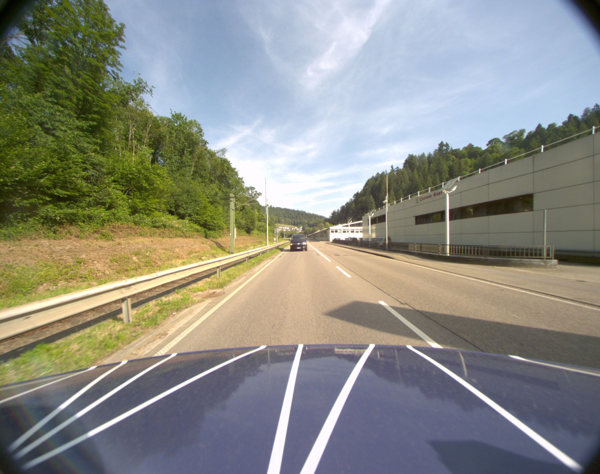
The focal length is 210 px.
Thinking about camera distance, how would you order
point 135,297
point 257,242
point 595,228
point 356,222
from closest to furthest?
1. point 135,297
2. point 595,228
3. point 257,242
4. point 356,222

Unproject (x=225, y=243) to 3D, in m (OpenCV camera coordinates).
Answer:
(-11.68, 0.61, 32.47)

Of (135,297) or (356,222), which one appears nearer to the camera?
(135,297)

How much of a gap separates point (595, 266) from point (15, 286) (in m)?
26.9

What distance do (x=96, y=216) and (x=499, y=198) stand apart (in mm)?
30544

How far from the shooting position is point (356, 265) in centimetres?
1165

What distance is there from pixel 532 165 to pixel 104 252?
2895cm

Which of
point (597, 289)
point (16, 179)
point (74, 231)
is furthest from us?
point (74, 231)

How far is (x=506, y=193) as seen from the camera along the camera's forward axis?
16.2 m

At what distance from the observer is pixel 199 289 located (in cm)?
688

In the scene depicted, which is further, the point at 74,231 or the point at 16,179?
the point at 74,231

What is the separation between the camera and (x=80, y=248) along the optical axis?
12355mm

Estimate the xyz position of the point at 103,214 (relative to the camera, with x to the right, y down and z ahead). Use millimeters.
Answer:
(-14626, -1839, 15619)

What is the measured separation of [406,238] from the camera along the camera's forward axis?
32246 mm

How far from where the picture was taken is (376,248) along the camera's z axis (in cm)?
2200

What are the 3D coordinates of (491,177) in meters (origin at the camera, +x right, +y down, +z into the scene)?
(15.66, -5.10, 17.31)

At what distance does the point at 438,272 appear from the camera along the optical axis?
8854mm

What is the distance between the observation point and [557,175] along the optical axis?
43.1 feet

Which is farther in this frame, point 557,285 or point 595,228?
point 595,228

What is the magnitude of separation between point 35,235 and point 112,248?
334 cm

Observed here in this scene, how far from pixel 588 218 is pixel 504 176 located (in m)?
5.99

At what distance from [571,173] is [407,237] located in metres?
19.8

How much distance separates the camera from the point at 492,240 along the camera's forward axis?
1730 cm
